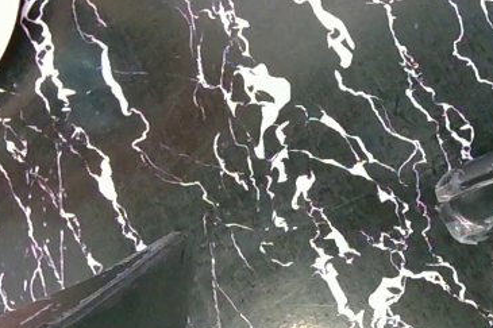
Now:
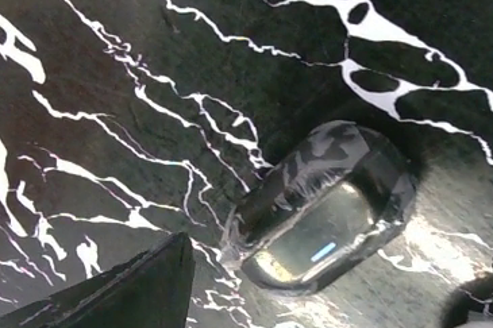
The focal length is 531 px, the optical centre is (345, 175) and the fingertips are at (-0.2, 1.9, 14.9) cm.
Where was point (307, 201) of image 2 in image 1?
out of view
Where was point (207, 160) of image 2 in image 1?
[431, 144]
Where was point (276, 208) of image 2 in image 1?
[491, 168]
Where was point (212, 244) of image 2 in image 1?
[405, 200]
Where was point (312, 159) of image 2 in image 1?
out of view
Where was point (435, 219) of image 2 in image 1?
out of view
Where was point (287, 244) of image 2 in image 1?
[486, 194]
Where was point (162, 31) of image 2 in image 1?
[443, 64]
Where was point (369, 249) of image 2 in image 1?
out of view
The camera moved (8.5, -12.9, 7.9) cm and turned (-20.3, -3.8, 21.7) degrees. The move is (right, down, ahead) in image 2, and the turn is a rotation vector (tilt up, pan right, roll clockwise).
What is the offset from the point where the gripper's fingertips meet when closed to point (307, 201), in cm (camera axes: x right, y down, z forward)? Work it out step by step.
Same point in image 1: out of view, so can't triangulate
Estimated depth ≈ 15.0 cm
Right of the camera = (x − centre x) × depth / focal length = (307 − 345) × 15.0 / 531 = -1.1 cm
Down from the camera = (y − centre y) × depth / focal length = (201 − 175) × 15.0 / 531 = 0.7 cm
From the fingertips = (right, down, depth) − fingertips = (-1.1, 0.7, 15.0) − (-0.2, 1.9, 14.9) = (-0.9, -1.2, 0.1) cm
If I closed now, would that point be between the fingertips? maybe
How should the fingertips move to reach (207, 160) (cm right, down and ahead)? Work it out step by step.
Same point in image 1: (431, 144)
Lens distortion: small
Without the rotation = (431, 144) rotated by (20.3, 3.8, -21.7) degrees = (420, -96)
Shift in y = -96 − 160 = -256 px
Pixels from centre = -96 − 175 = -271 px
Depth = (focal length × move down − pixels from centre × move ahead) / shift = (531 × (-12.9) − (-271) × 7.9) / (-256) = (-6849.9 − (-2140.9)) / (-256) = -4709 / (-256) = 18.4 cm
Right of the camera = (x − centre x) × depth / focal length = (207 − 345) × 18.4 / 531 = -4.8 cm
Down from the camera = (y − centre y) × depth / focal length = (160 − 175) × 18.4 / 531 = -0.5 cm
From the fingertips = (right, down, depth) − fingertips = (-4.8, -0.5, 18.4) − (-0.2, 1.9, 14.9) = (-4.6, -2.4, 3.5) cm
If I closed now, would that point be between the fingertips? no
